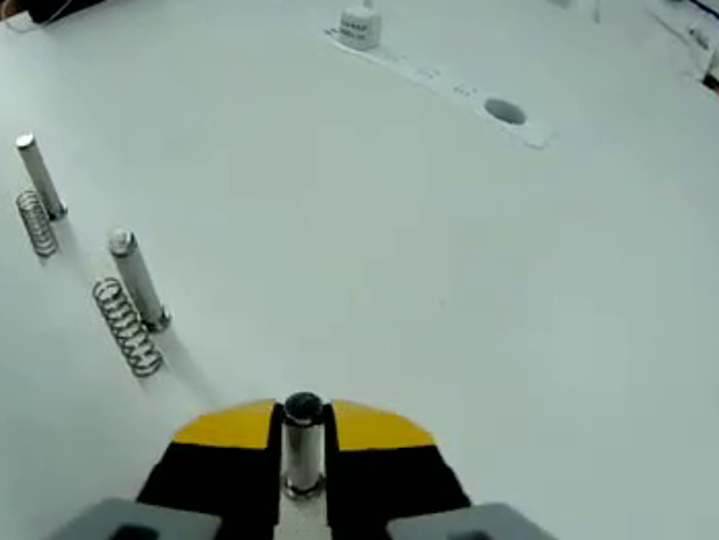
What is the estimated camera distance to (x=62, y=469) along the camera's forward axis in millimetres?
137

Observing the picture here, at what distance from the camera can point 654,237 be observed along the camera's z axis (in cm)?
27.7

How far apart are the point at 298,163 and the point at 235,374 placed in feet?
0.493

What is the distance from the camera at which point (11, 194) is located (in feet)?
0.722

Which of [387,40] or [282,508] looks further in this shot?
[387,40]

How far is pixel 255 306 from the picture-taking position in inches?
8.03

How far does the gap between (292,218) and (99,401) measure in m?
0.144

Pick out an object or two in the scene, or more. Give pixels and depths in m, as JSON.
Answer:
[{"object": "end pin", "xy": [298, 458], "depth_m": 0.133}]

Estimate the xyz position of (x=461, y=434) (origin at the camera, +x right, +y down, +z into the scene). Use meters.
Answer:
(0.046, 0.073, 0.178)

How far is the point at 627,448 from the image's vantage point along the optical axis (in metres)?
0.176

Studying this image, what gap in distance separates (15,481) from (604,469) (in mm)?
263

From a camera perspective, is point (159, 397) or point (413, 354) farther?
point (413, 354)

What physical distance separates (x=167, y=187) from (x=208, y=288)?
0.275 feet

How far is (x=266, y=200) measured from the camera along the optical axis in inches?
9.83

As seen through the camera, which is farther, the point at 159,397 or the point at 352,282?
the point at 352,282

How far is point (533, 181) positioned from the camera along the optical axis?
0.296m

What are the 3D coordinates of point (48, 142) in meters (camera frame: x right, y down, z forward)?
(-0.238, -0.090, 0.257)

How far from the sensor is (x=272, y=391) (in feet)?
0.588
